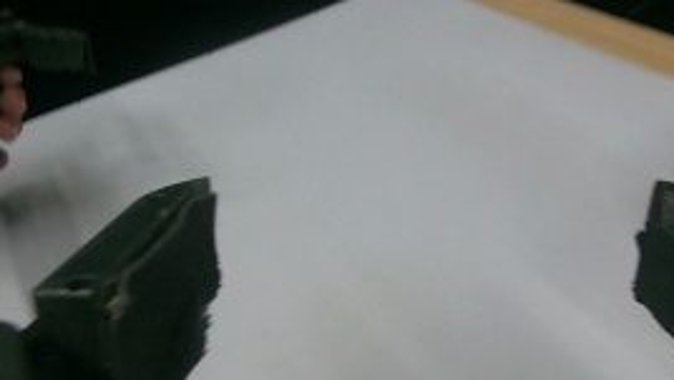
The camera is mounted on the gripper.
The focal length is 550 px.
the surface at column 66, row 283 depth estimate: 6.5 cm
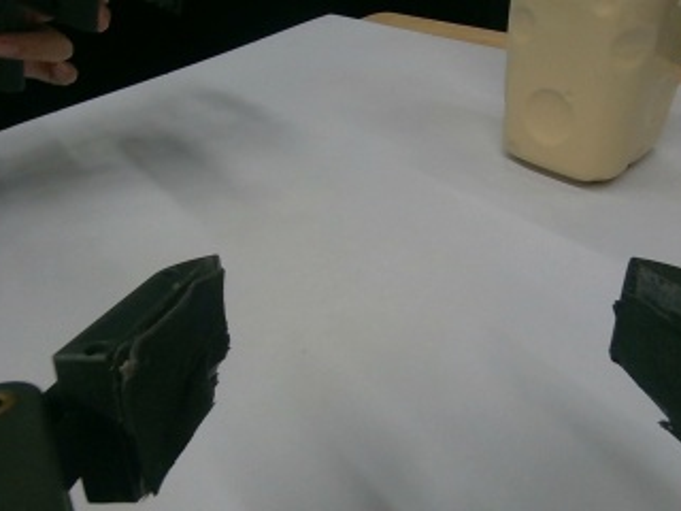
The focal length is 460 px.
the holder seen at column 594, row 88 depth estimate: 23.2 cm
